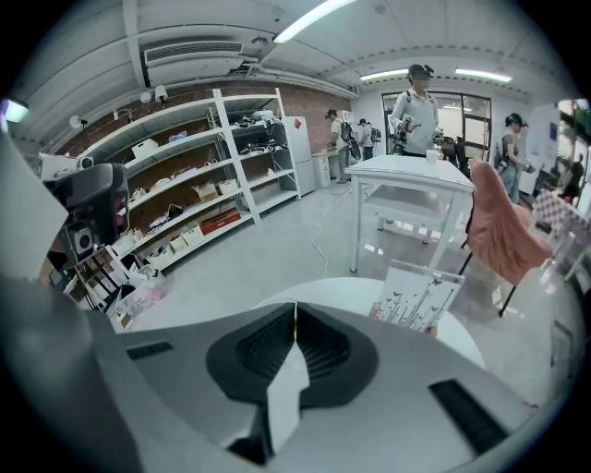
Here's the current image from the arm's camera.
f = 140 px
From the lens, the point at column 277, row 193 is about 267.7 cm away.
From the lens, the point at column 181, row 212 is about 147.9 cm away.
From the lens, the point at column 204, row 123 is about 156.8 cm away.
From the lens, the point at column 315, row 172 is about 290.2 cm away.
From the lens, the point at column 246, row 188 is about 183.6 cm away.
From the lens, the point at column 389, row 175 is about 51.5 cm away.
